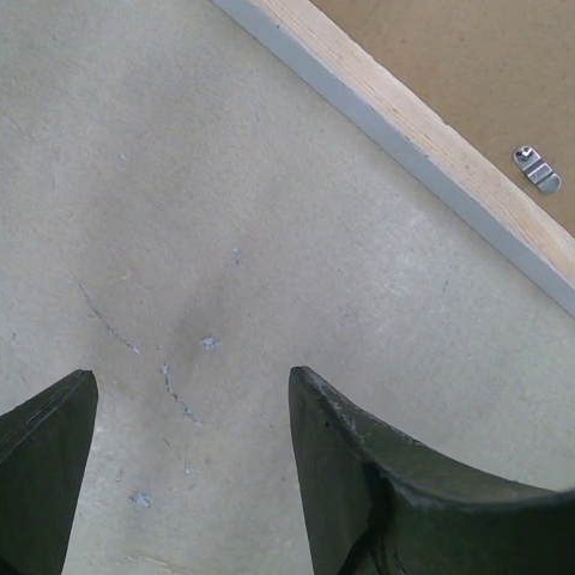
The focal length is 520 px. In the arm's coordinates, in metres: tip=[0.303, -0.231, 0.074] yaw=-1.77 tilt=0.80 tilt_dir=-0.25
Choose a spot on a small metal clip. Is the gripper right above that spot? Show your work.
Small metal clip: at (527, 158)
Going straight down, the gripper lands at: (191, 350)
Offset right in the image ≈ 0.131 m
Offset up in the image ≈ 0.077 m
Image right, in the arm's axes = (cos(yaw), sin(yaw)) = (cos(-1.77), sin(-1.77)) = (-0.198, -0.980)
Image up, in the arm's axes = (-sin(yaw), cos(yaw)) = (0.980, -0.198)
Move = offset right · image right + offset up · image up = 0.131 · (-0.198, -0.980) + 0.077 · (0.980, -0.198) = (0.050, -0.144) m
Target = tip + move = (0.303, -0.231) + (0.050, -0.144) = (0.353, -0.375) m
Distance to move = √(0.050² + (-0.144)²) = 0.152 m
Lined up (within 0.02 m)? 0.152 ≥ 0.02, so no
